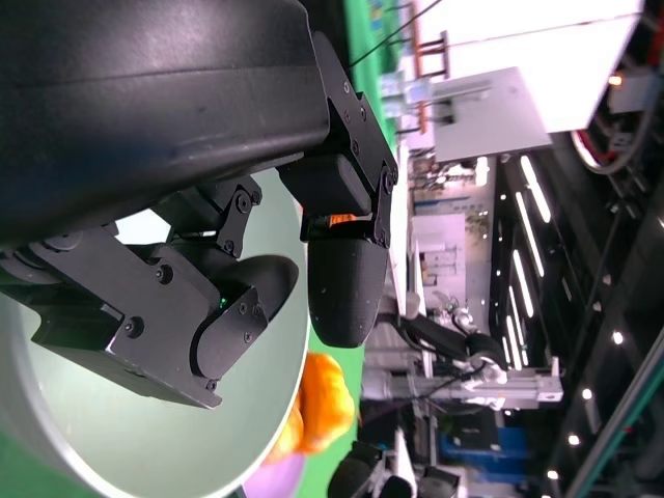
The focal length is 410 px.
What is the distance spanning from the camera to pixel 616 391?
17.386 feet

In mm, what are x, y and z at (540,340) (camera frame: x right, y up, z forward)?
(3077, -1395, 6175)

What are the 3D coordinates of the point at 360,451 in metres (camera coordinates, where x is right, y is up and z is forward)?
(0.016, -0.157, 0.314)

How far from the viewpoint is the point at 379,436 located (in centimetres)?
314.5

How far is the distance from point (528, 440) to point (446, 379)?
427.4cm

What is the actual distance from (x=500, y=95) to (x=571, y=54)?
71.6 centimetres

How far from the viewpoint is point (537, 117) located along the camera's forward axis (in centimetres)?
133.6

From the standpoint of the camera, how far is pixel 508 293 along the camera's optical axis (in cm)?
615.4

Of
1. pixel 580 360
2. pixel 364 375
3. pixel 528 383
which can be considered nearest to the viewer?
pixel 528 383

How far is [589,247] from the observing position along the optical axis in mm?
5194

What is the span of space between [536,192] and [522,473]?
4074 millimetres

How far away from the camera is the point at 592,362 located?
5393 millimetres

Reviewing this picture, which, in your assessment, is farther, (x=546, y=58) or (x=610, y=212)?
(x=610, y=212)

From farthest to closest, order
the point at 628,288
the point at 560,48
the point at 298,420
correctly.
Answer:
the point at 628,288 > the point at 560,48 > the point at 298,420

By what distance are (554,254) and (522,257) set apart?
1.500ft

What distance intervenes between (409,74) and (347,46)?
283 mm

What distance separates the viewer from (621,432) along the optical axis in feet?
15.800

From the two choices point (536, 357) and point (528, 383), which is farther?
point (536, 357)

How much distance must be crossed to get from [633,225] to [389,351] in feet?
11.062

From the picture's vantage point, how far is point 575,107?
6.793 feet

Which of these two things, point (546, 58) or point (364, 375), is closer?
point (546, 58)

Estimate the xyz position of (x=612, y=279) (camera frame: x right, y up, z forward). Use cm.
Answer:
(332.3, -36.1, 487.3)

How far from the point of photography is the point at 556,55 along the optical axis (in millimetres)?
1837
